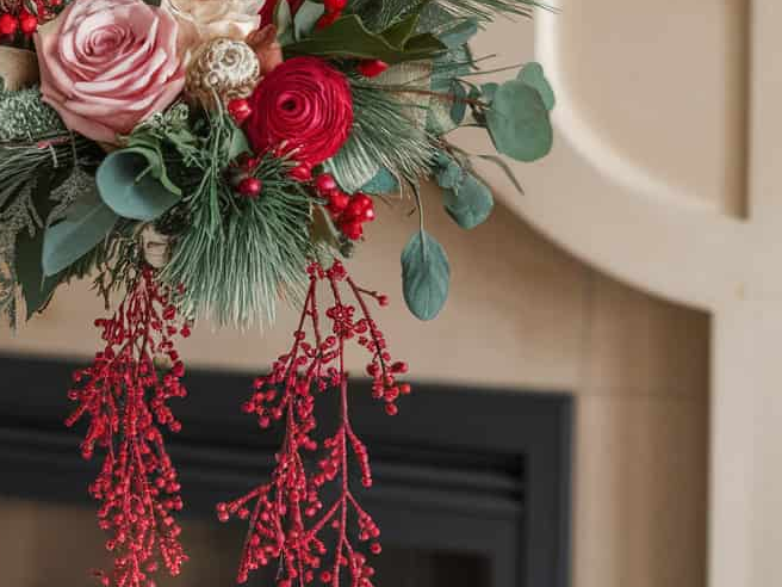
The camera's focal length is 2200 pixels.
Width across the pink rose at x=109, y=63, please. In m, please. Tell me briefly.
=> About 0.077 m, judging by the image.
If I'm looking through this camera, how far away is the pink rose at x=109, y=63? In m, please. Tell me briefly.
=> The camera is 1.153 m from the pink rose at x=109, y=63.
